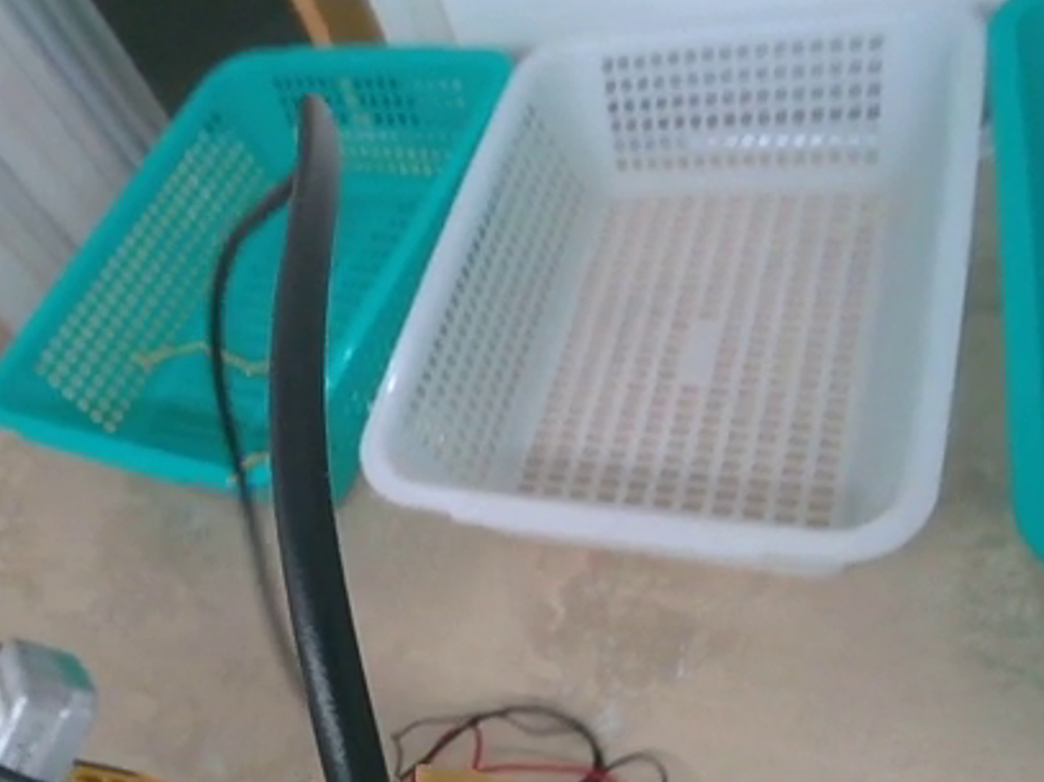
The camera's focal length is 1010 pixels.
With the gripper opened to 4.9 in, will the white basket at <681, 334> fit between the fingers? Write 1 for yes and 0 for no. 0
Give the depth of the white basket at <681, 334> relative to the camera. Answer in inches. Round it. The white basket at <681, 334> sits about 24 in away.
